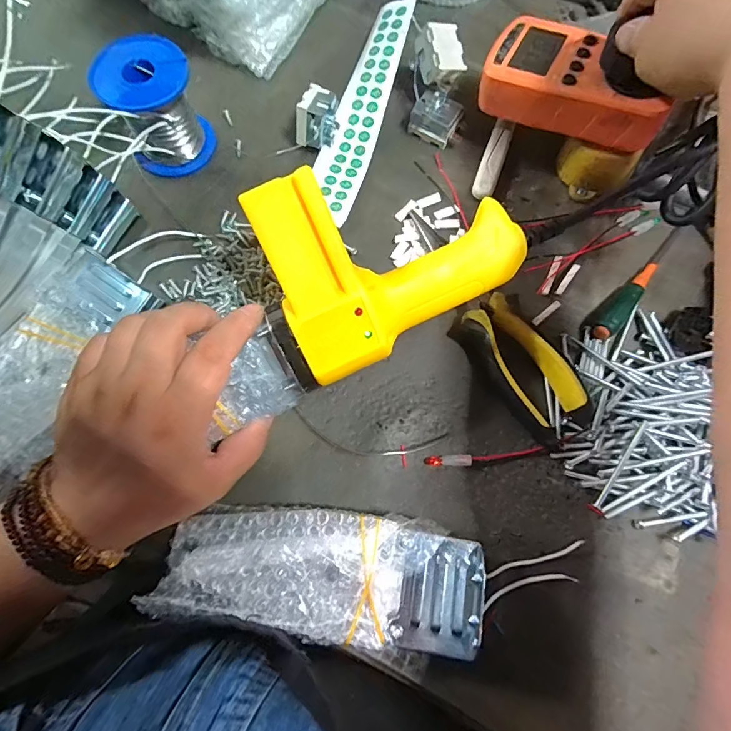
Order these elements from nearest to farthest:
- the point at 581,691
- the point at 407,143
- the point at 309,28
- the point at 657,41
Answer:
1. the point at 657,41
2. the point at 581,691
3. the point at 407,143
4. the point at 309,28

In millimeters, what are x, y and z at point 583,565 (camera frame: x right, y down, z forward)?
(133, 121, 248)

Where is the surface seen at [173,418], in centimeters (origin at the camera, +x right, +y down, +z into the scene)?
(-9.6, 2.7, 20.2)

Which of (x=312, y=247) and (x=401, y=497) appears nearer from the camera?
(x=312, y=247)

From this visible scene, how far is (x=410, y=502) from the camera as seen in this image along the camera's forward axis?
26.1 centimetres

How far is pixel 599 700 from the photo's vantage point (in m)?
0.232

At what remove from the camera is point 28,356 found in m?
0.260

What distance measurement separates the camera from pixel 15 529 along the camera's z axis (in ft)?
0.665

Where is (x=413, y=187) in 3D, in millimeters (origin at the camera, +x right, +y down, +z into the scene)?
(39, -144, 330)

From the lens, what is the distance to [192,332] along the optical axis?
22.4cm

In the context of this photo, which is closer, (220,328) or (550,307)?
(220,328)

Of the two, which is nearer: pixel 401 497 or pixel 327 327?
pixel 327 327

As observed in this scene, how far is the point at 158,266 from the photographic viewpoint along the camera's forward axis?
0.298 meters

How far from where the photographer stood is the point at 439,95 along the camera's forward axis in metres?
0.326

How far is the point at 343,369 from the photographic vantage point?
24.3cm

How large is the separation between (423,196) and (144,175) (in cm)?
21.7

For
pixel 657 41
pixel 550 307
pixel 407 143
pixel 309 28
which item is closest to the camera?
pixel 657 41

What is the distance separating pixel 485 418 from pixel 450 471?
0.142 ft

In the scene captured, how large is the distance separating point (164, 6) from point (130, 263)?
0.267m

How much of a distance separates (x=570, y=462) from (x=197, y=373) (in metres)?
0.231

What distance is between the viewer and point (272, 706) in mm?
174

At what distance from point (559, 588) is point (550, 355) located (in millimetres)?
144

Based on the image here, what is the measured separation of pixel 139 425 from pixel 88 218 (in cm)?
16.1
